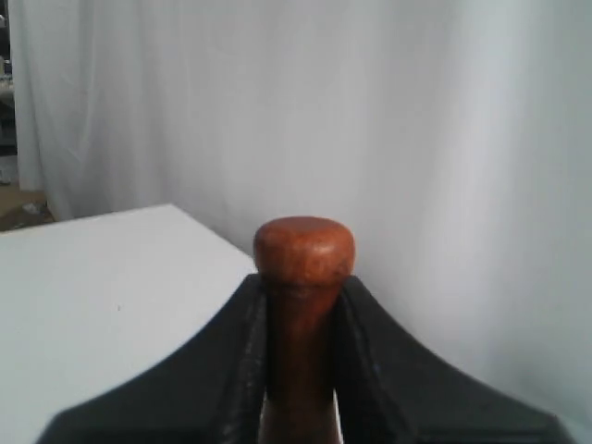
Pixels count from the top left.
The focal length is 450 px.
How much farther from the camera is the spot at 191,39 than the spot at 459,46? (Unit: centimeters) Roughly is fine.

37 centimeters

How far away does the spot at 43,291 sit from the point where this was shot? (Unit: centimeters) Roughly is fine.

59 centimeters

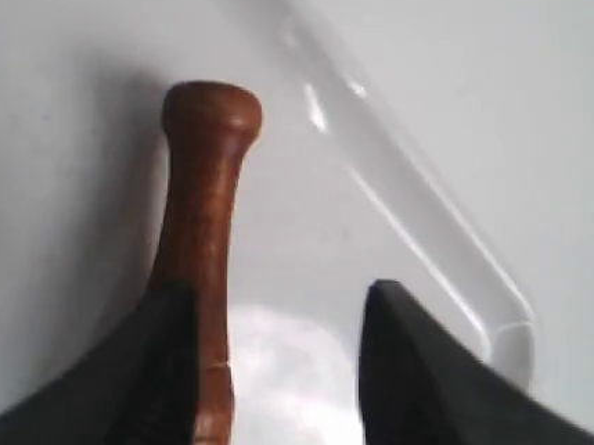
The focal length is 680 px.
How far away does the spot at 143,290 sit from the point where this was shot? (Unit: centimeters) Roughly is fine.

17 centimeters

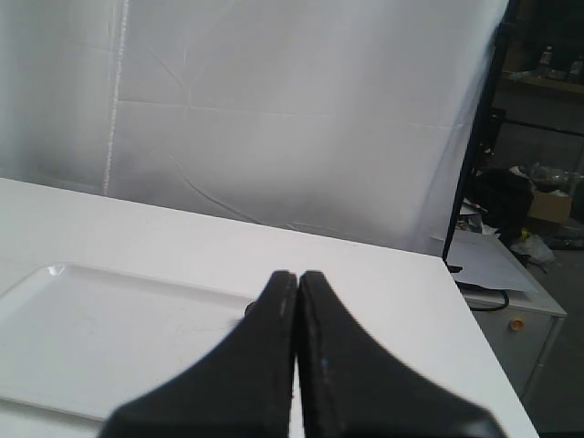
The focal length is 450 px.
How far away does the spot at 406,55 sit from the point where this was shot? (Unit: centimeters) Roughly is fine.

70 centimeters

